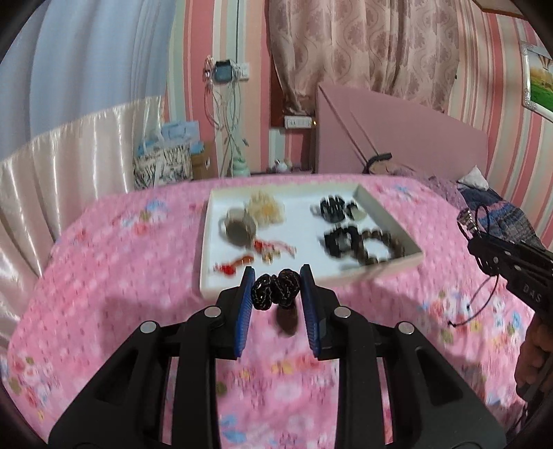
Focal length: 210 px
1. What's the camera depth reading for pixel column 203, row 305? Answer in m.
0.239
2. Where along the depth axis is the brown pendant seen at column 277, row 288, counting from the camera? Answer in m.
0.110
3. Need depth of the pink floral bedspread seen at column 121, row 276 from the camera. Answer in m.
0.249
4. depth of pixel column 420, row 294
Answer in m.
0.249
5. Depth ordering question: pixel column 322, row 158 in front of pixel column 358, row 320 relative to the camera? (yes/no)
No.
